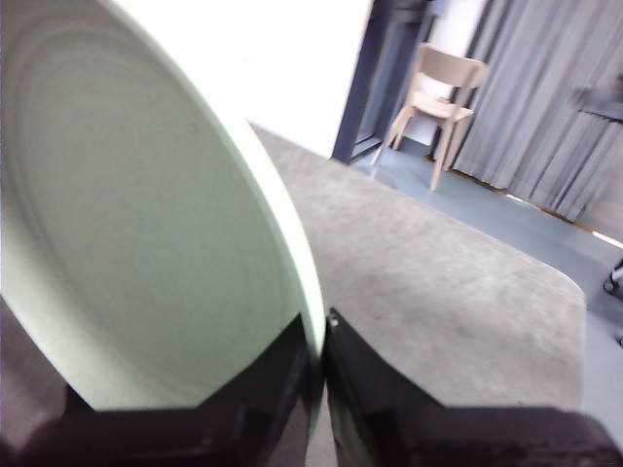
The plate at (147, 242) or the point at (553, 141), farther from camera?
point at (553, 141)

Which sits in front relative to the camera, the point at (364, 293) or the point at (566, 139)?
point at (364, 293)

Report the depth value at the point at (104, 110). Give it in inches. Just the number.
5.5

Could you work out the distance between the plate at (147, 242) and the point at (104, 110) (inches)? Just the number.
1.9

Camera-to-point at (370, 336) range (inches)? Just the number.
20.3

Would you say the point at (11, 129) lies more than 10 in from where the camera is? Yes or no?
No.

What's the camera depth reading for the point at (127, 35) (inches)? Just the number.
4.7

